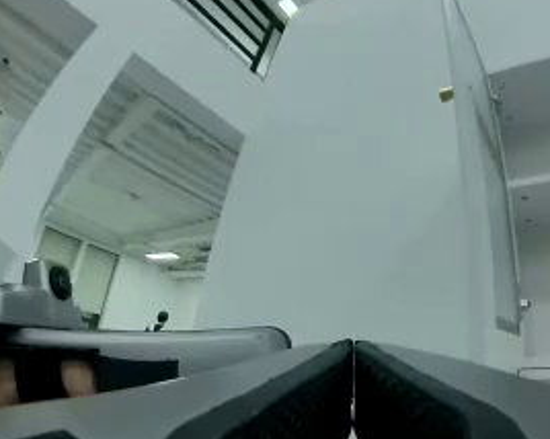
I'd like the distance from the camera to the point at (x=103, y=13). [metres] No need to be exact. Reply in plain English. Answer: Close to 1.3 m.
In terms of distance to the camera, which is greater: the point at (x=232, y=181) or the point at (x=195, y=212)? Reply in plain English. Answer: Farther: the point at (x=195, y=212)
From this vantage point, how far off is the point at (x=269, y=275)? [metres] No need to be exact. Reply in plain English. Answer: Close to 1.2 m.
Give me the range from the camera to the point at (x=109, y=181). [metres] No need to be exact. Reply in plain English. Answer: About 3.5 m from the camera.
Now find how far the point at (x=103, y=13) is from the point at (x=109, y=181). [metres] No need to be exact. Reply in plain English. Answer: Close to 2.5 m.
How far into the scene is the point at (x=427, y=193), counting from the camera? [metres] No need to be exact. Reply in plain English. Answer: I'd say 0.8 m.
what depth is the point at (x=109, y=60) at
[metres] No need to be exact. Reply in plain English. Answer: 1.3 m.
